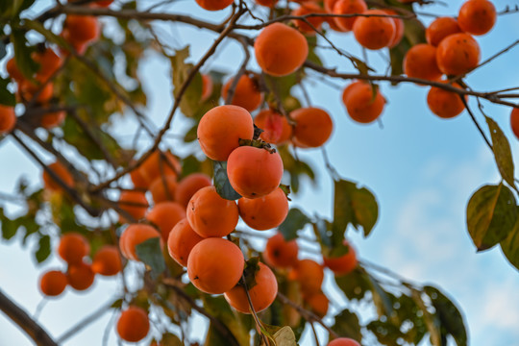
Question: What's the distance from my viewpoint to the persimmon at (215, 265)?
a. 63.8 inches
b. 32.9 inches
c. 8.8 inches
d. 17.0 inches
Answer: b

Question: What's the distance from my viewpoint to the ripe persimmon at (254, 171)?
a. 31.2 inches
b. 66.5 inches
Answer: a

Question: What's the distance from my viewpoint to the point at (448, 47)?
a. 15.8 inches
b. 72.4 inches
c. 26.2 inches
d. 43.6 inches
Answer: d

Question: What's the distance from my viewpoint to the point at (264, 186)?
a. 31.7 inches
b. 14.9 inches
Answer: a

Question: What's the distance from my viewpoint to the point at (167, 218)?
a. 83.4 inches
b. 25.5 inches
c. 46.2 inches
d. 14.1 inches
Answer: c

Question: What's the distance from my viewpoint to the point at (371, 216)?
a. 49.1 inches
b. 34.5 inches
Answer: a

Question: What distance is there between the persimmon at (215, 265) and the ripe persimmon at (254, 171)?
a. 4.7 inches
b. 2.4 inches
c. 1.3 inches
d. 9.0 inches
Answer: a

